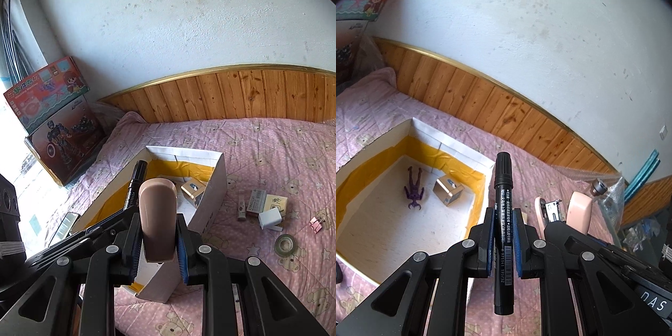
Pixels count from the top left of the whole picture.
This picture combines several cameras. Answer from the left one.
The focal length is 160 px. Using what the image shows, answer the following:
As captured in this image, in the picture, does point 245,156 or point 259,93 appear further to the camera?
point 259,93

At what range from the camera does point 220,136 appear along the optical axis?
1.913 feet

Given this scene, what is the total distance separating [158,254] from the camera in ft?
0.319

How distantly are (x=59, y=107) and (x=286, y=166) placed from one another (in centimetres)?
104.2

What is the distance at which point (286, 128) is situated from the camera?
490 millimetres

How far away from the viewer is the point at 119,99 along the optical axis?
849 millimetres

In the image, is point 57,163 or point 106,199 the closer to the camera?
point 106,199

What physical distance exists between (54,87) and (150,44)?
576 mm

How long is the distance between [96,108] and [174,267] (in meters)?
0.961

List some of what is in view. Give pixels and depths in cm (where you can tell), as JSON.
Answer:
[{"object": "pink stapler", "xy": [158, 208], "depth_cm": 9.6}, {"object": "binder clip", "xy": [316, 224]}, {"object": "white charger", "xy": [270, 220], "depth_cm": 25.7}, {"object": "marker", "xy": [136, 181]}, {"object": "yellow packet", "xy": [276, 204], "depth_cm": 28.9}, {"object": "tape roll", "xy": [286, 245], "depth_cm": 23.8}]

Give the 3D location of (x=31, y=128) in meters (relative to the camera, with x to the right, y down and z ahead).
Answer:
(-0.670, -0.208, 0.583)

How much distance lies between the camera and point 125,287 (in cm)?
17.7

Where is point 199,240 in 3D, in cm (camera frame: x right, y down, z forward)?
(2.0, 4.3, 9.0)

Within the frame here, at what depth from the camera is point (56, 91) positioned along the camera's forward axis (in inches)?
27.11

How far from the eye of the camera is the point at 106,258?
2.64 inches

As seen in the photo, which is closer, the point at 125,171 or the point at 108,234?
the point at 108,234

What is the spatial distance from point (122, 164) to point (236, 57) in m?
0.629

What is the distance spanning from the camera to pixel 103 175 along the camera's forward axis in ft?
2.142
